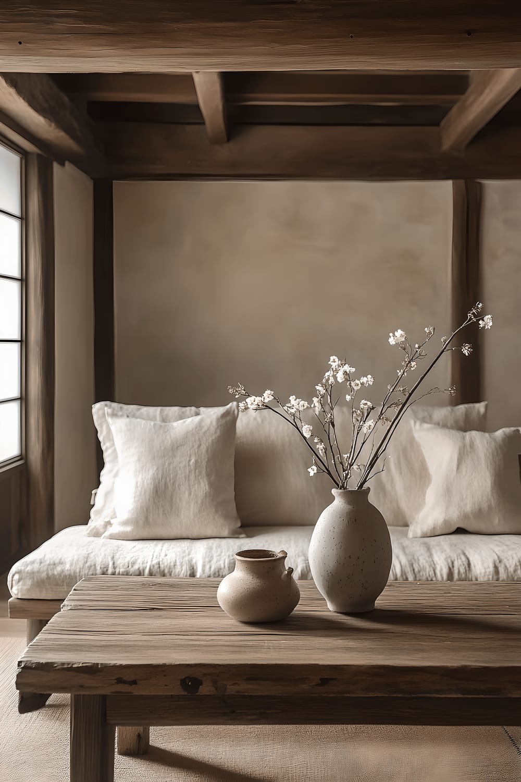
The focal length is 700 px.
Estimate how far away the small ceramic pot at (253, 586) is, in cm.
159.3
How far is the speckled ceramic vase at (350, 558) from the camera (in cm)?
167.1
